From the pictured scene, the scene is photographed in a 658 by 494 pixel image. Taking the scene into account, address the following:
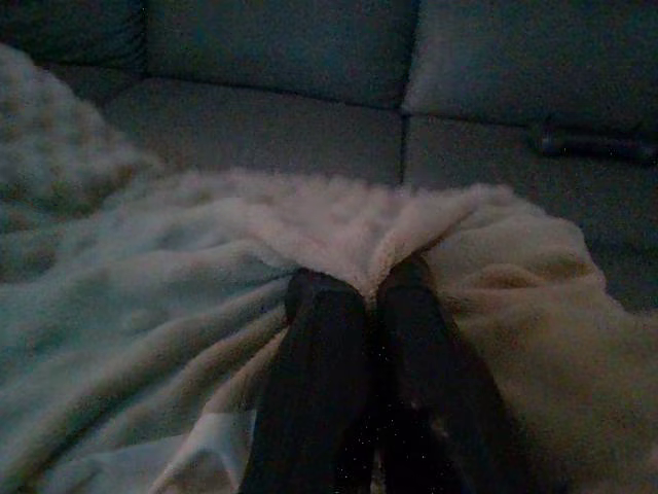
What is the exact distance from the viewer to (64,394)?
0.287 ft

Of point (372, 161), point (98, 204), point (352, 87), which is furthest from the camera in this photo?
point (352, 87)

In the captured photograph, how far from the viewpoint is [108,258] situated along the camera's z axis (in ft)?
0.381

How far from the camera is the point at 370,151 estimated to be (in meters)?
0.662

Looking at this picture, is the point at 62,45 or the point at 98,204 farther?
the point at 62,45

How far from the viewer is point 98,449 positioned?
8.3 cm

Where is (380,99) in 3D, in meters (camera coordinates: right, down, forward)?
(0.105, -0.283, 0.821)

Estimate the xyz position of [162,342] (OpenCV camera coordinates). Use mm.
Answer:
(-37, 23, 94)

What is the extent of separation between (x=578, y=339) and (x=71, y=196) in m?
0.155

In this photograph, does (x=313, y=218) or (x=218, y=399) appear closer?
(x=218, y=399)

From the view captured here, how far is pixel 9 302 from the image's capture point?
0.103m

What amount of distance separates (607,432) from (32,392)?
11.1cm

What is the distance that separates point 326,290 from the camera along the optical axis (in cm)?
7.7

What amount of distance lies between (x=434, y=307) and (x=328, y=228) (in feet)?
0.138

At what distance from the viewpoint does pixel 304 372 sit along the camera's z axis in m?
0.063

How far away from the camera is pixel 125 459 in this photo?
81 mm

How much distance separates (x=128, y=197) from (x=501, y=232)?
0.125 m

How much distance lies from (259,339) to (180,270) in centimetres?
2.8

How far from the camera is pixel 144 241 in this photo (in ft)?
0.393

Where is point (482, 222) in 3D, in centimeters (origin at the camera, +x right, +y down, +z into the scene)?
(4.8, -0.6, 12.8)

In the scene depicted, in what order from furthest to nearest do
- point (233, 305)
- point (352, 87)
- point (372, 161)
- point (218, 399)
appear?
point (352, 87)
point (372, 161)
point (233, 305)
point (218, 399)

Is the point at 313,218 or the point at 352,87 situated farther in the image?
the point at 352,87

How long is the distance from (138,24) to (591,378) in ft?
3.294
